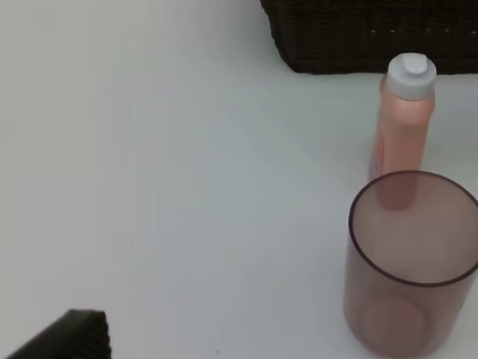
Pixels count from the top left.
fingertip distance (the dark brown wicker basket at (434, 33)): 433 mm.
